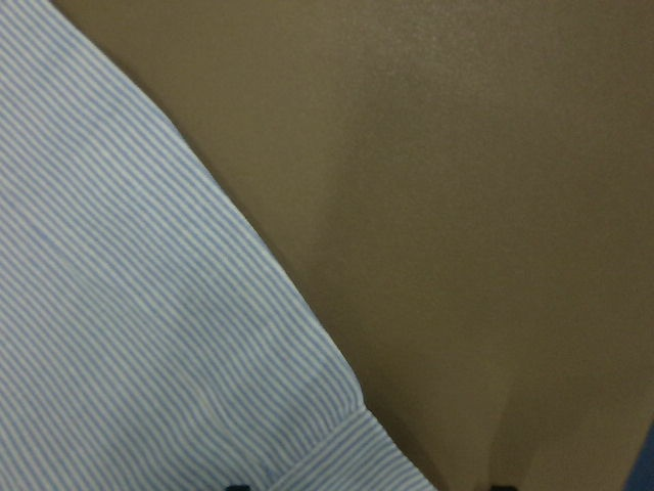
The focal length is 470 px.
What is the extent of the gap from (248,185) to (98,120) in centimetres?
4.9

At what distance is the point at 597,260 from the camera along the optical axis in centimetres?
14.6

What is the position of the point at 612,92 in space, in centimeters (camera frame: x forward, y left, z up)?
(14.4, -8.7, 4.6)

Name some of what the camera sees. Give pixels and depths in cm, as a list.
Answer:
- cuff (356, 456): 14.2 cm

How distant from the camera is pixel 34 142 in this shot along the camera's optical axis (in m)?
0.145

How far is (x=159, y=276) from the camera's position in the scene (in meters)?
0.144

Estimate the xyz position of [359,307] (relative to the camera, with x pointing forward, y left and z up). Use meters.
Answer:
(0.147, -0.010, -0.020)

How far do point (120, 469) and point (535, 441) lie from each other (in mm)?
129

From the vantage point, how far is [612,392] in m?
0.148

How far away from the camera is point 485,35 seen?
14.3cm

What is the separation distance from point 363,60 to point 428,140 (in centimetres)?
3.1

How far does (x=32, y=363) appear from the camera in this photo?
0.480 ft

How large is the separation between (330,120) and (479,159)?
0.155ft

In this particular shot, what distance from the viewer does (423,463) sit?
15.0 cm

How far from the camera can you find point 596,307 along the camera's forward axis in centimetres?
14.7
